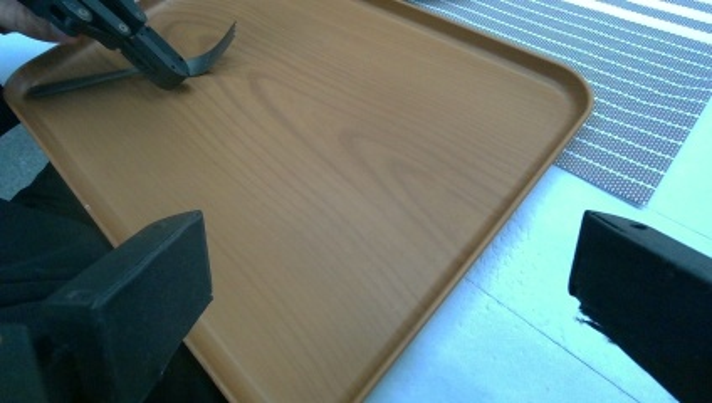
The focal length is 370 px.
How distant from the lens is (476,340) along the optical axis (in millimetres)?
166

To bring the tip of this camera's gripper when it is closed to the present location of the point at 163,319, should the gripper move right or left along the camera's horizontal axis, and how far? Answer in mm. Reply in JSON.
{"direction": "left", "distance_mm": 46}

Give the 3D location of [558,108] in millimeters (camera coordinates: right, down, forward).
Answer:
(126, -57, 225)

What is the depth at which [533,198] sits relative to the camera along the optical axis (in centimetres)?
19.9

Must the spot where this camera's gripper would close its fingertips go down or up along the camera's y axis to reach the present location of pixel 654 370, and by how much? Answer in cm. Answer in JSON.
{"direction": "down", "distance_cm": 2.7}

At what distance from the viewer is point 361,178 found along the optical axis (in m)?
0.22

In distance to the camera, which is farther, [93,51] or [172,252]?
[93,51]

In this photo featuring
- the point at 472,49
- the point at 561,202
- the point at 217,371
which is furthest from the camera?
the point at 472,49

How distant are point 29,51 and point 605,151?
18.89 inches

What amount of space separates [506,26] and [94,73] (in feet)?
1.11

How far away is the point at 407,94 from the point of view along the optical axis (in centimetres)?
24.8

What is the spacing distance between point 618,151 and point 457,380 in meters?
0.16

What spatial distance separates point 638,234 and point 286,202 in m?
0.17

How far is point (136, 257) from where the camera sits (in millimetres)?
66

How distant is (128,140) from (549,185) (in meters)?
0.28

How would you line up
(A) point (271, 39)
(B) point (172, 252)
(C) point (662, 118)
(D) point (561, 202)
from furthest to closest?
(A) point (271, 39) > (C) point (662, 118) > (D) point (561, 202) > (B) point (172, 252)

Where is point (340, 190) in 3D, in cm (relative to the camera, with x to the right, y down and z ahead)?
(-0.9, -0.6, 21.4)

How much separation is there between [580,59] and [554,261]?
0.16 meters

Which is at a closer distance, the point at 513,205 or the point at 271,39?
the point at 513,205

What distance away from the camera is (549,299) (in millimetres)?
171

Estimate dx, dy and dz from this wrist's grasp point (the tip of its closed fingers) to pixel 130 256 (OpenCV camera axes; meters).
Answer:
(-0.051, 0.004, -0.045)

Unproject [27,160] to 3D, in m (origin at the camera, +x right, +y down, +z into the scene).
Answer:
(-1.078, -0.134, 1.192)

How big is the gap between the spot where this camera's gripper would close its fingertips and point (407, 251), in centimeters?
8.1

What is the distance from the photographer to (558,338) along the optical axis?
16.2cm

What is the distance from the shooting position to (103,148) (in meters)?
0.26

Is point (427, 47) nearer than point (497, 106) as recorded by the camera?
No

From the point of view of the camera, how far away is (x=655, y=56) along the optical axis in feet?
0.81
